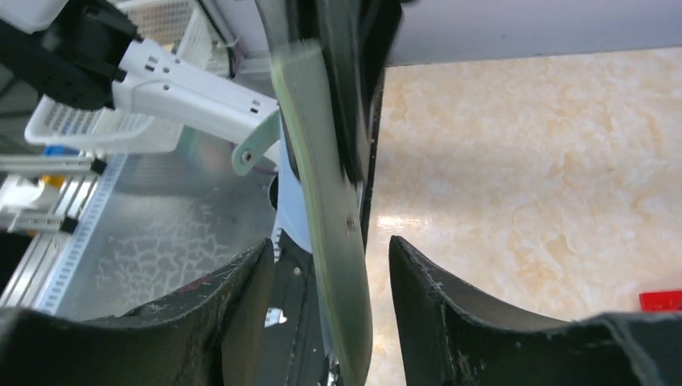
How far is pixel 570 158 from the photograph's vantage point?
476 mm

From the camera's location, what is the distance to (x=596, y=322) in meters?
0.036

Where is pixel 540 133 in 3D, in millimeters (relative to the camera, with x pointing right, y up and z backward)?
(289, 91, -502)

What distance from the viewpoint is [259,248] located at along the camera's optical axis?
4.87 inches

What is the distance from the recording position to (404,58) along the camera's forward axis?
671mm

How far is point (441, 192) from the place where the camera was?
0.497 m

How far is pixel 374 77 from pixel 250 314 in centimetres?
9.2

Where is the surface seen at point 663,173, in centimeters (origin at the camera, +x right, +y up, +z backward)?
(41.3, 2.8, -44.0)

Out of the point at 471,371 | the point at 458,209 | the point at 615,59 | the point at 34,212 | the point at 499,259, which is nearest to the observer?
the point at 471,371

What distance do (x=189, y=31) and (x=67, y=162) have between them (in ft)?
1.136

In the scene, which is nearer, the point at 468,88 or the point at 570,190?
the point at 570,190

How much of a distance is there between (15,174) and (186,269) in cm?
49.6

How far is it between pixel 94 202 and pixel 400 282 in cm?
69.6

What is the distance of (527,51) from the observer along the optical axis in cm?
61.1

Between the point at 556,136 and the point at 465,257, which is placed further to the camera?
the point at 556,136

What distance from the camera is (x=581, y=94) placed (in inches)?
20.22

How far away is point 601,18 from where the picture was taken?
0.538 metres

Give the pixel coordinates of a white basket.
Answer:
[118,115]
